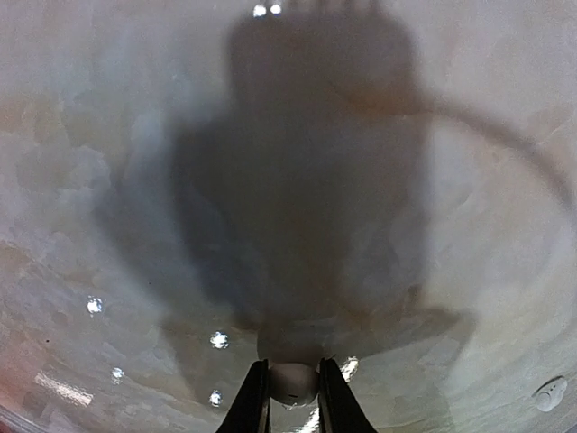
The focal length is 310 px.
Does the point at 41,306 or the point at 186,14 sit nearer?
the point at 186,14

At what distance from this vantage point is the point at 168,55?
53 mm

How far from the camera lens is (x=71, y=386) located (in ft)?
0.413

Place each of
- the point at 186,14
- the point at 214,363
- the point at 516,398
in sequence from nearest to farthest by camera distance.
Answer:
the point at 186,14
the point at 214,363
the point at 516,398

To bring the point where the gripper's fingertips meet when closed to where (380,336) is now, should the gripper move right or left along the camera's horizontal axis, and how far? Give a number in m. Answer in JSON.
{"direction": "right", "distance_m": 0.028}

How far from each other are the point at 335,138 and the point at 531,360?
144 mm

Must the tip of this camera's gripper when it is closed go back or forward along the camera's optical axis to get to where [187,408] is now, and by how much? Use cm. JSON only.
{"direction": "forward", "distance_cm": 2.7}

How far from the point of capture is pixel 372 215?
0.228ft

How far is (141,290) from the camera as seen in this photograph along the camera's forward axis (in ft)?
0.273

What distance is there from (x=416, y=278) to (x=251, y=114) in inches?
2.36

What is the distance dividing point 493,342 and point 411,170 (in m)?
0.085

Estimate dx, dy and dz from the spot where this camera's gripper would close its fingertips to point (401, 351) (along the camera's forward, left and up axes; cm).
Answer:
(0.1, -3.7, 0.6)

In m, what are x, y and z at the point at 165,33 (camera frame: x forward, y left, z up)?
(0.051, 0.025, 0.036)

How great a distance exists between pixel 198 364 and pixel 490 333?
0.109 meters

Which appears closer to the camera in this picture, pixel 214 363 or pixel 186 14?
pixel 186 14

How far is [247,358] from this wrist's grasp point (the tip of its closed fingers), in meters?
0.017

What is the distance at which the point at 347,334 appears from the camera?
8.9 cm

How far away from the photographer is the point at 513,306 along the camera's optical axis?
0.085 m

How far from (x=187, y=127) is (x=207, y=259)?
3.4cm

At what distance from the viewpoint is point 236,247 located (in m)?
0.074

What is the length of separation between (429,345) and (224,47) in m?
0.107

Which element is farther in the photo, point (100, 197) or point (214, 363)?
point (214, 363)

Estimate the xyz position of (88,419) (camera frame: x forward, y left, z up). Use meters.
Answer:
(0.151, 0.142, -0.144)

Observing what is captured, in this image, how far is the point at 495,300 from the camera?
84 millimetres

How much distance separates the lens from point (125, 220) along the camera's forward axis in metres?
0.072

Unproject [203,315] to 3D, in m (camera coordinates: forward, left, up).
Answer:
(0.087, 0.026, -0.030)

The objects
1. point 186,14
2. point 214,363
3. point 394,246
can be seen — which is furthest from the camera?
point 214,363
